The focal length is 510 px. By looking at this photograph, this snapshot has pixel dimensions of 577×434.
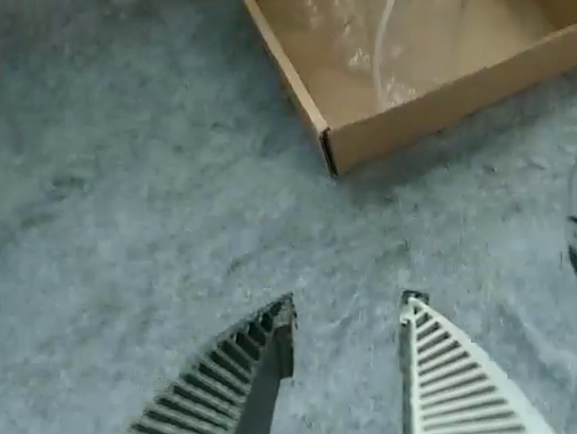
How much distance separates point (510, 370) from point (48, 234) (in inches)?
9.40

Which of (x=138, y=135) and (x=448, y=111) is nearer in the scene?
(x=448, y=111)

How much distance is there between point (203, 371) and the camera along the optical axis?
101 mm

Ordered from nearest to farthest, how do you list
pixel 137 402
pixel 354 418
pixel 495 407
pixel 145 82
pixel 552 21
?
1. pixel 495 407
2. pixel 354 418
3. pixel 137 402
4. pixel 552 21
5. pixel 145 82

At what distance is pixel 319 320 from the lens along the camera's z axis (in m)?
0.230

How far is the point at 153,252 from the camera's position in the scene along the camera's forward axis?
0.867ft

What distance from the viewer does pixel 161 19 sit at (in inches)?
13.46

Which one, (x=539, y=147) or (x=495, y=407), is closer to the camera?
(x=495, y=407)

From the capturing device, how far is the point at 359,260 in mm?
238

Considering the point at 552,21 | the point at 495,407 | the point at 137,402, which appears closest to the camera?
the point at 495,407

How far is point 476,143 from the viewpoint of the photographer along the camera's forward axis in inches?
9.91

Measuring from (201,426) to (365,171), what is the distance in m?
0.188

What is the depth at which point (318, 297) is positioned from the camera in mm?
235

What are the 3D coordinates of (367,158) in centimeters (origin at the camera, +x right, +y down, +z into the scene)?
(3.9, -2.9, 25.5)

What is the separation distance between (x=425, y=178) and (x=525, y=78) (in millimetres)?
67

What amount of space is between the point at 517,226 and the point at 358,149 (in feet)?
0.263

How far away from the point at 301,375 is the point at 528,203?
0.128 metres

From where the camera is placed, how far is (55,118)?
1.056 feet

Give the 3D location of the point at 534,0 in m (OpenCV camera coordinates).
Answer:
(0.134, -0.117, 0.280)

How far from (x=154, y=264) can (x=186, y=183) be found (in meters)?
0.047

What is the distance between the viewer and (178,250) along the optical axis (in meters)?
0.262

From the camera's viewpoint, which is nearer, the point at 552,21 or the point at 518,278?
the point at 518,278

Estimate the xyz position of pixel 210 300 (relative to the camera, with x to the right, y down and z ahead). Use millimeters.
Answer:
(-37, 40, 246)
